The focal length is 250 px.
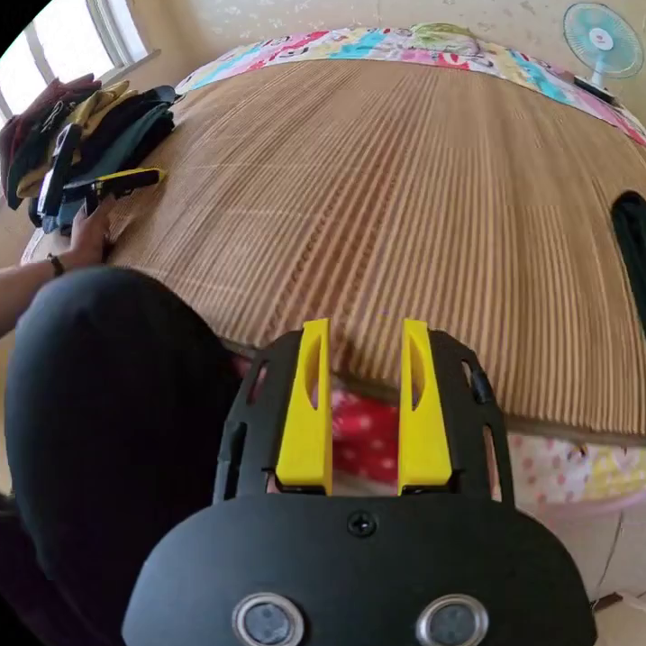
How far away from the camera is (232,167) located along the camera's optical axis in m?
0.321

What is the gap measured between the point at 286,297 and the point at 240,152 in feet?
0.939

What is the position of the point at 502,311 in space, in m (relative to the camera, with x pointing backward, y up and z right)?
(-0.174, 0.011, 0.147)

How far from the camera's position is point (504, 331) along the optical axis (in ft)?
0.551

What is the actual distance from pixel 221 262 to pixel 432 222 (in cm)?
21.5

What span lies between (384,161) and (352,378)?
257 mm

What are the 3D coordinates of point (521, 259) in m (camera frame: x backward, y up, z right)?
(-0.188, 0.064, 0.186)

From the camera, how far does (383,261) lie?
0.212 meters

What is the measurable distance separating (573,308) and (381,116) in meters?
0.382

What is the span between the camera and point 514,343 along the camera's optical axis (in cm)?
16.3

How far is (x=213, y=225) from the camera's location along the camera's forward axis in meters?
0.275

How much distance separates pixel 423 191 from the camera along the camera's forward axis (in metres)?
0.238

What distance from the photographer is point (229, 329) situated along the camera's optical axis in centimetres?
21.6

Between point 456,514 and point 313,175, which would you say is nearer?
point 456,514

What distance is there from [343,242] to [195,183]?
0.269m

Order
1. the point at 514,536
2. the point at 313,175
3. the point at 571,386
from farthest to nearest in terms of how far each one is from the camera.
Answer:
the point at 313,175
the point at 571,386
the point at 514,536

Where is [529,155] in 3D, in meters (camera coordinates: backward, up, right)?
(-0.242, 0.256, 0.293)

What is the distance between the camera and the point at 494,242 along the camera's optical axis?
0.656 feet

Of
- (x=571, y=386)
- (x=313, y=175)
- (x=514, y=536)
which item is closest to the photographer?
(x=514, y=536)

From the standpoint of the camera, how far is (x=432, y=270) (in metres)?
0.200

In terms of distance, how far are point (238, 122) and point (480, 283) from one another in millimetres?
514

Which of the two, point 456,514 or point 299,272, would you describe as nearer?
point 456,514

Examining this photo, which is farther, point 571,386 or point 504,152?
point 504,152
